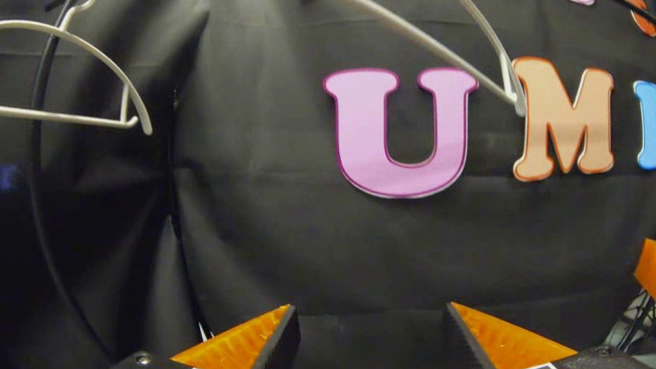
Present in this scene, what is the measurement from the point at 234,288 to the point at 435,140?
0.561 meters

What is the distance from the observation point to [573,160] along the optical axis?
1.632 ft

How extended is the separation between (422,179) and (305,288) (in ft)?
1.174

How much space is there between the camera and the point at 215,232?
1.950 ft

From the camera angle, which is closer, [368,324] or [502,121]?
[502,121]

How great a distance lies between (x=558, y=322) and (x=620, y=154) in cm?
53.9

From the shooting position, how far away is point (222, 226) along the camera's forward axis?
59.3 cm

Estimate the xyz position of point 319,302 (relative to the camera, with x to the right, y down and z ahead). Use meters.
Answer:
(-0.026, 0.290, 0.595)

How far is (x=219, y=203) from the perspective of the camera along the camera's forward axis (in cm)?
59.0

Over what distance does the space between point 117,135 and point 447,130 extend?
0.646 metres

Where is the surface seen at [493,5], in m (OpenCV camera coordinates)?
(0.383, -0.496, 0.506)

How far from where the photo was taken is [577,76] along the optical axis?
47.0 cm

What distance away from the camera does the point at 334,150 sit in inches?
23.44

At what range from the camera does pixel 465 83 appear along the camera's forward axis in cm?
53.0

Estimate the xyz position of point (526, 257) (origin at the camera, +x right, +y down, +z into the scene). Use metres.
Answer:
(0.444, 0.196, 0.544)

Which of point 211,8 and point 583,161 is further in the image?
point 211,8

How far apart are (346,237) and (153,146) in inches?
17.96

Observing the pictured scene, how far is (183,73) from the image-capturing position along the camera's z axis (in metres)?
0.558

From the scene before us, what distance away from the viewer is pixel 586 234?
19.99 inches

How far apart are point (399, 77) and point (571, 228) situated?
57.1 centimetres
